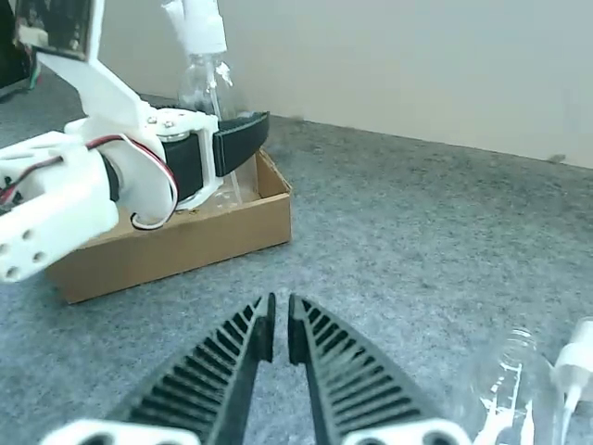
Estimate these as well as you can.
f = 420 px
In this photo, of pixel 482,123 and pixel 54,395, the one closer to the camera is pixel 54,395.
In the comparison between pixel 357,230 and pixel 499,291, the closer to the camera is pixel 499,291.
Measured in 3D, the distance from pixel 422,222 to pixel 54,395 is 25.8 cm.
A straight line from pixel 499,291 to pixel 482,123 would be 20.4 cm long.
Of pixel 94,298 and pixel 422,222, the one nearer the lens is pixel 94,298.
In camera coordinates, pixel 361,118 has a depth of 45.5 cm.
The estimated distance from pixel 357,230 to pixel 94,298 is 18.4 cm.
